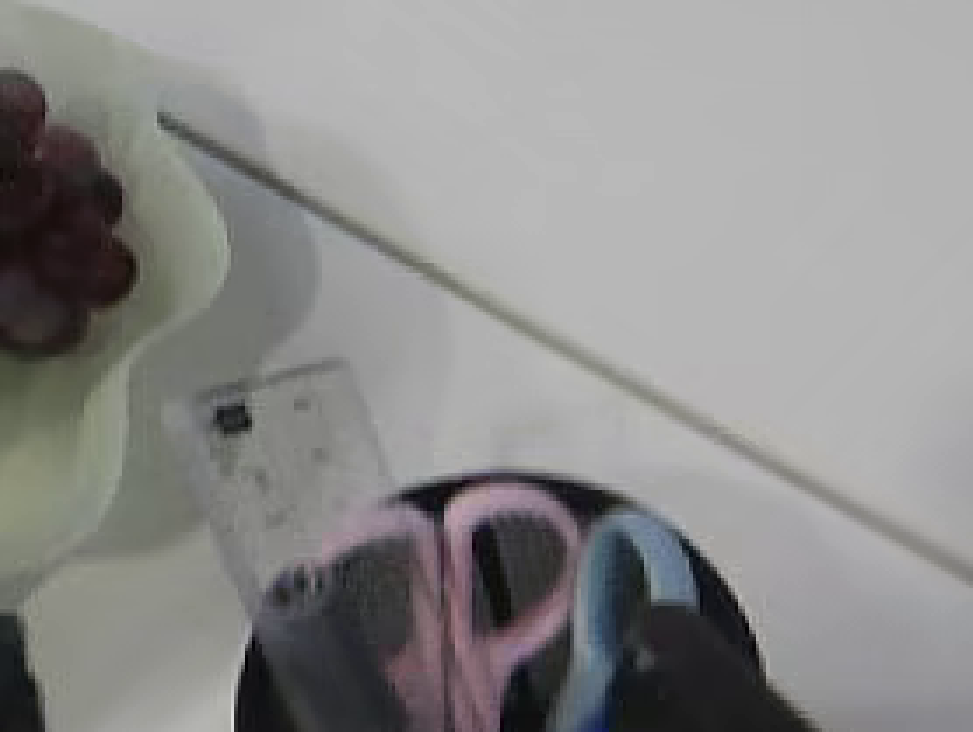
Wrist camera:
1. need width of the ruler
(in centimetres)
~2.9 centimeters
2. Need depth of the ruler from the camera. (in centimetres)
~25.6 centimeters
